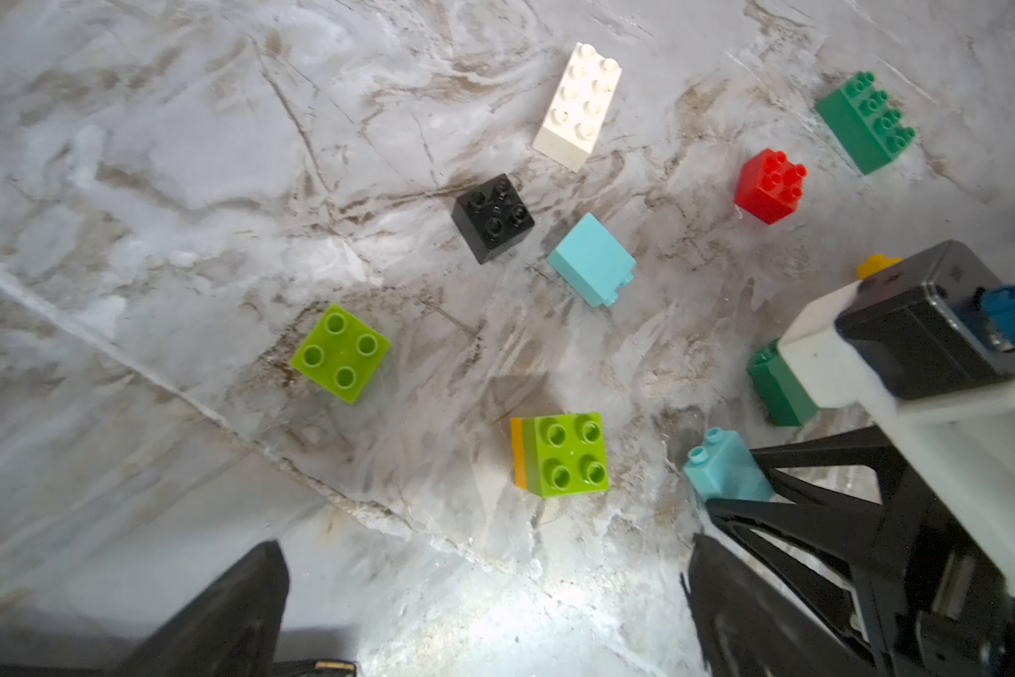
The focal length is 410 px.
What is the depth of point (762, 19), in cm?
31.9
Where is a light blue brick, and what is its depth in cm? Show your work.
Pixel: (591, 258)
Opposite edges: (566, 235), (619, 288)
Apparent size = sqrt((619 - 566)^2 + (288 - 235)^2) = 75 px
True size: about 4.0 cm
Distance = focal length * true size / apparent size = 410 * 4.0 / 75 = 21.9 cm
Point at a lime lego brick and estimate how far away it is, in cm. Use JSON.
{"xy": [559, 444], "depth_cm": 17.1}
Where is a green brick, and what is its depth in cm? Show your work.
Pixel: (342, 351)
Opposite edges: (311, 333), (372, 374)
Apparent size = sqrt((372 - 311)^2 + (374 - 333)^2) = 73 px
True size: about 3.1 cm
Distance = focal length * true size / apparent size = 410 * 3.1 / 73 = 17.4 cm
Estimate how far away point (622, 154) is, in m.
0.262
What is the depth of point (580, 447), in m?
0.176
